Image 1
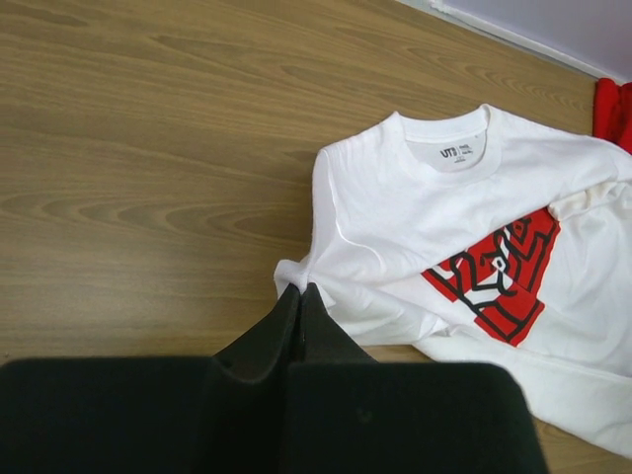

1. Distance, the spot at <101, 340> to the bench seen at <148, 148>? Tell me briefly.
Estimated: 6.3 inches.
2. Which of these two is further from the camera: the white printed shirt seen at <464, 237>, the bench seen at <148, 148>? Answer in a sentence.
The white printed shirt is the farther one.
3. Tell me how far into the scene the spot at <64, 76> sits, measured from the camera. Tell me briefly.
12.3 inches or so.
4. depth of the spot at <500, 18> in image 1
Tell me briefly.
Approximately 21.5 inches.
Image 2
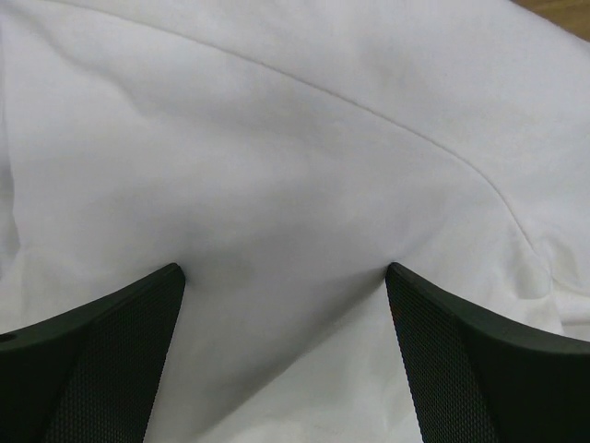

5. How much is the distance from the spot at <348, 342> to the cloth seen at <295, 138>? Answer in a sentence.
They're about 3.8 inches apart.
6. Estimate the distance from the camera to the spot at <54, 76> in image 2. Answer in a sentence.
The spot at <54, 76> in image 2 sits about 5.1 inches away.
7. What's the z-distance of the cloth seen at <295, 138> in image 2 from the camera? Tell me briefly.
5.9 inches.
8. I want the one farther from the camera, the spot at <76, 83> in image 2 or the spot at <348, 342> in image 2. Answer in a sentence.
I think the spot at <348, 342> in image 2.
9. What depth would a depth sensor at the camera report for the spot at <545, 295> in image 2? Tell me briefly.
Roughly 7.3 inches from the viewpoint.
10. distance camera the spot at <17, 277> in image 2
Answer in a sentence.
It's roughly 5.6 inches from the lens.
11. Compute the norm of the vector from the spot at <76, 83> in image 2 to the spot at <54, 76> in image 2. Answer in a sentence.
It comes to 0.3 inches.
